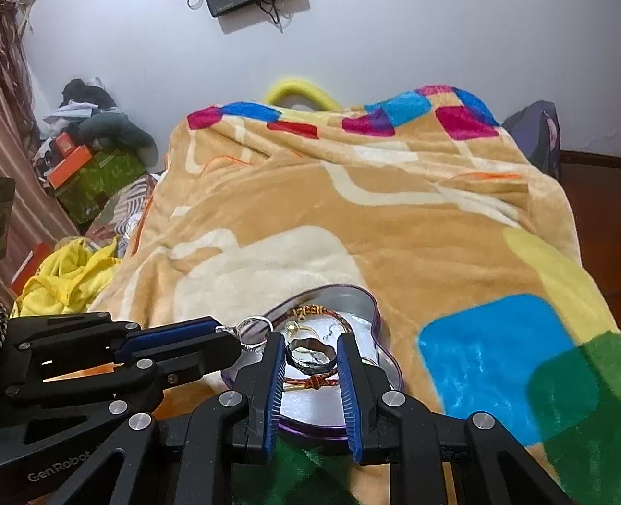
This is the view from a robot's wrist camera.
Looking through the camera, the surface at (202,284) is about 26.7 centimeters away.
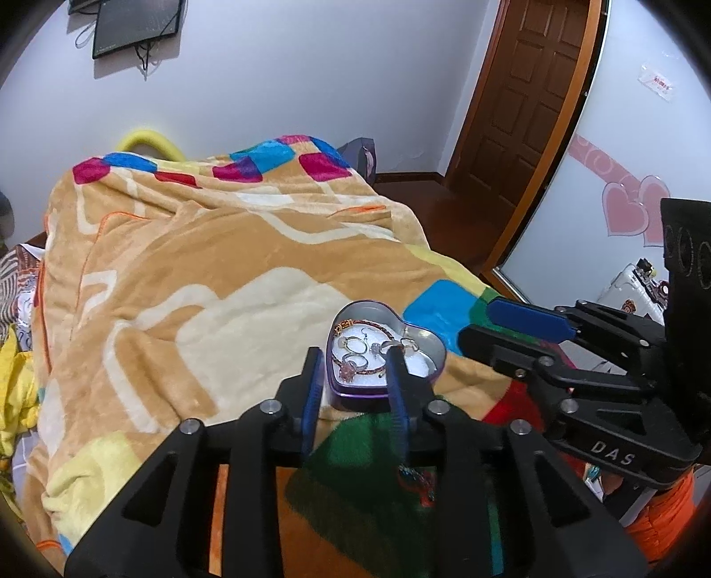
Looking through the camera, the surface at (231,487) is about 4.6 centimeters away.
